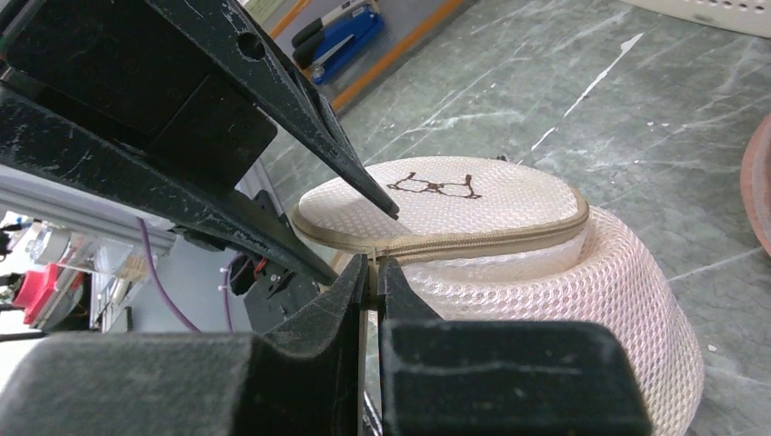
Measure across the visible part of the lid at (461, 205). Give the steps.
Physical size ~ 14.1 cm
Opposite edges: (292, 215), (583, 199)
Size in the image = sqrt((583 - 292)**2 + (215 - 199)**2) = 291 px
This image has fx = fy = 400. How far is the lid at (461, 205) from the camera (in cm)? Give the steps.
Depth = focal length * physical size / size in the image = 400 * 14.1 / 291 = 19.4 cm
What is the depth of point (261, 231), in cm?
14.9
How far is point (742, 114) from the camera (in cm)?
29.0
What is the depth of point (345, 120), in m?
0.605
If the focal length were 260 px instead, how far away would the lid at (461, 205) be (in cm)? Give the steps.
Depth = focal length * physical size / size in the image = 260 * 14.1 / 291 = 12.6 cm
